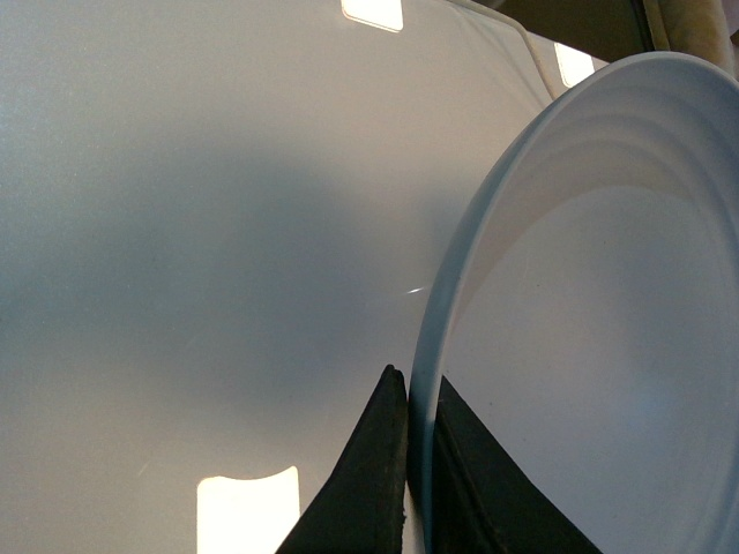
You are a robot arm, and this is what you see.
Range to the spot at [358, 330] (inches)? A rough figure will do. 14 in
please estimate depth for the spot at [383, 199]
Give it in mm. 401 mm
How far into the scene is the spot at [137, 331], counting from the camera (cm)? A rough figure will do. 28 cm
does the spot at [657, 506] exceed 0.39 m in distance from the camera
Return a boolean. False
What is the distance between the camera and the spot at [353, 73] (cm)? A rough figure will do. 42 cm
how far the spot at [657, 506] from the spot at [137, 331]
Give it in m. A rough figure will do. 0.28 m
